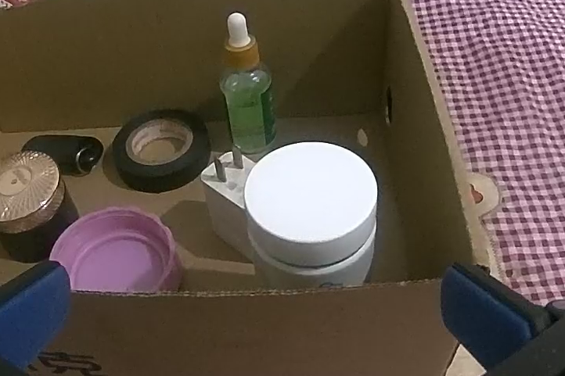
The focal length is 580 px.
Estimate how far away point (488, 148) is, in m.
0.41
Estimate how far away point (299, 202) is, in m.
0.24
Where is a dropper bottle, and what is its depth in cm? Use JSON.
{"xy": [247, 80], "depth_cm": 35.7}
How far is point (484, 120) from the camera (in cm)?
43.4
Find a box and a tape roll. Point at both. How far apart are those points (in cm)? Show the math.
Box: at (87, 59), depth ≈ 40.5 cm
Tape roll: at (160, 151), depth ≈ 40.0 cm
Gap across the image ≈ 8.7 cm
Depth gap = 40.5 - 40.0 = 0.5 cm
Distance = √(gap across the image² + depth gap²) = √(8.7² + 0.5²) = 8.7 cm
